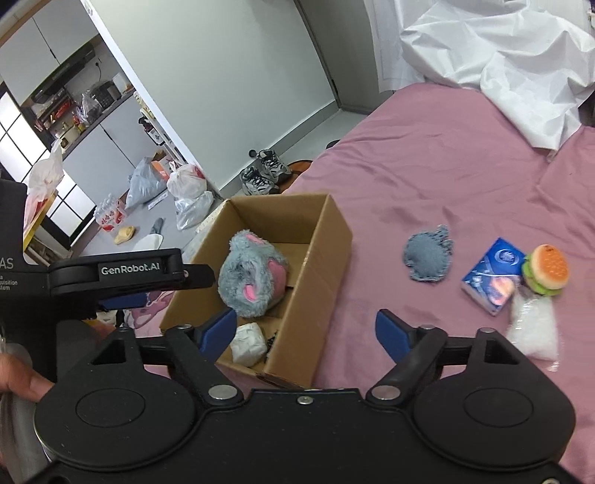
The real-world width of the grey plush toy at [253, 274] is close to 8.1 cm.
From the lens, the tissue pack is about 23.1 cm away.
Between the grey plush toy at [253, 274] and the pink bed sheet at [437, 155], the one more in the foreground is the grey plush toy.
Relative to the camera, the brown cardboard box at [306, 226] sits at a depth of 35.6 cm.
